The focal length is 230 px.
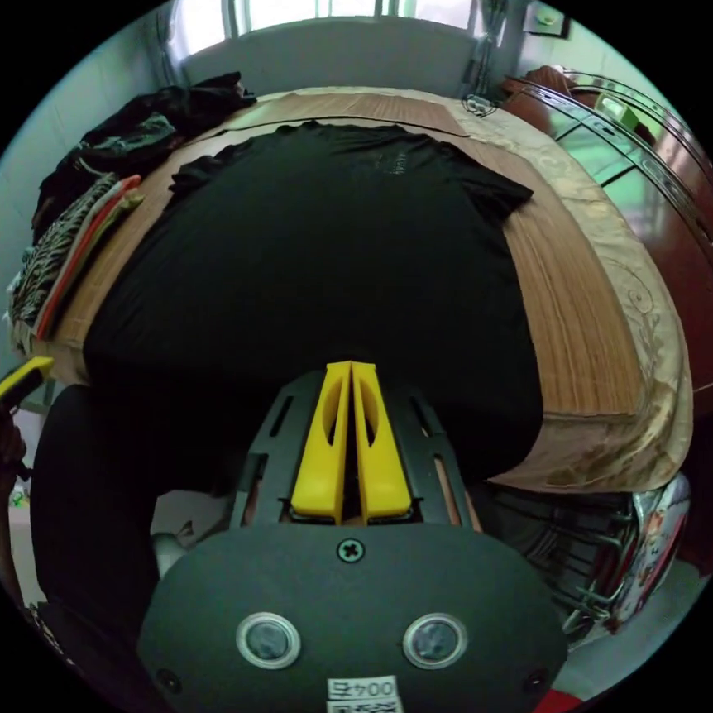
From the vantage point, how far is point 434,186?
0.32 metres

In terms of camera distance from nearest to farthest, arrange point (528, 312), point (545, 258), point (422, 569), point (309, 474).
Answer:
point (422, 569) < point (309, 474) < point (528, 312) < point (545, 258)

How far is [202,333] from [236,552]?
230mm

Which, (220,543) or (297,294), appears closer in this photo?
(220,543)

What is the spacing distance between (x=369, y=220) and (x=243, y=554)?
0.33m

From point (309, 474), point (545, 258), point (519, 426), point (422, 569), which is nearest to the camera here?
point (422, 569)

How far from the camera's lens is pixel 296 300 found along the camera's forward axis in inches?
8.83

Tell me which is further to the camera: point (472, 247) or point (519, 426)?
point (472, 247)

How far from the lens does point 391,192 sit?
0.31 m

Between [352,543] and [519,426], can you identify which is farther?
[519,426]

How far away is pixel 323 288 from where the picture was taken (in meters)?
0.23

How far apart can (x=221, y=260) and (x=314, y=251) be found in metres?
0.12

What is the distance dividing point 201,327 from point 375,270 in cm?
19.8

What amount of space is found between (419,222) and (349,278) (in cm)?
14.2

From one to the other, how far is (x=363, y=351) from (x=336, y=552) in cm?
17.1

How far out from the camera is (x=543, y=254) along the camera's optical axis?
0.28m

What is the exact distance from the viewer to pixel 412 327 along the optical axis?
214mm

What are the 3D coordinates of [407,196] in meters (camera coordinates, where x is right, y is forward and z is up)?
(0.078, 0.305, 0.249)

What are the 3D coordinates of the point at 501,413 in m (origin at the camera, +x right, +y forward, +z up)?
(0.134, 0.181, -0.050)

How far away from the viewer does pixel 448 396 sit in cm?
18.8

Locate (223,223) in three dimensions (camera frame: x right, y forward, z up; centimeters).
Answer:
(-19.7, 28.0, 20.1)

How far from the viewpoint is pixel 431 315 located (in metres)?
0.22

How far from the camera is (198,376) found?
0.641 feet
